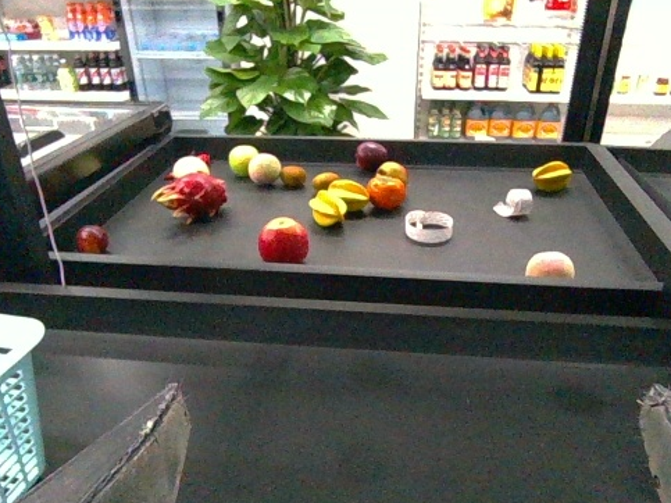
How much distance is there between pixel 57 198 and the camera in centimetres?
121.8

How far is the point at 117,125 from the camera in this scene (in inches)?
59.29

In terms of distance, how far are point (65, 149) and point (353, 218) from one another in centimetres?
68.1

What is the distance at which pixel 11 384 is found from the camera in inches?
21.86

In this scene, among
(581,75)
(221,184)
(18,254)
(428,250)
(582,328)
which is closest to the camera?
(582,328)

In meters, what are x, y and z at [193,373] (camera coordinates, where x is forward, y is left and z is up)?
(0.806, 0.206, -0.177)

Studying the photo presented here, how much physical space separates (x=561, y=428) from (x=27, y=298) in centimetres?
81.9

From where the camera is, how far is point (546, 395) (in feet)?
2.402

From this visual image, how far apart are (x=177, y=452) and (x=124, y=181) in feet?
4.486

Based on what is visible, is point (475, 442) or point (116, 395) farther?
point (116, 395)

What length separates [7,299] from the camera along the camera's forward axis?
896 millimetres

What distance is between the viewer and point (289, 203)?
135.3 centimetres

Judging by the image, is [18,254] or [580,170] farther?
[580,170]

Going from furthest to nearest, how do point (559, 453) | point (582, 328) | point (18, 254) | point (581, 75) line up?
point (581, 75) → point (18, 254) → point (582, 328) → point (559, 453)

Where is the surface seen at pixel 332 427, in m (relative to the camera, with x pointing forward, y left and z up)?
(0.700, 0.003, -0.225)

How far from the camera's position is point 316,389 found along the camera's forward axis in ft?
2.507

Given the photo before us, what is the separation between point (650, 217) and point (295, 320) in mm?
742

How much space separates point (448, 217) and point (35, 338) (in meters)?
0.835

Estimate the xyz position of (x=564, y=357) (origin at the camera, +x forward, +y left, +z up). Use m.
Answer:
(0.790, -0.336, -0.156)

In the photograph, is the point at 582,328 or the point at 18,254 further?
the point at 18,254

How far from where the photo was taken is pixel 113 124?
1522 mm

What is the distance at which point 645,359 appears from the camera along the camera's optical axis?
0.771 metres
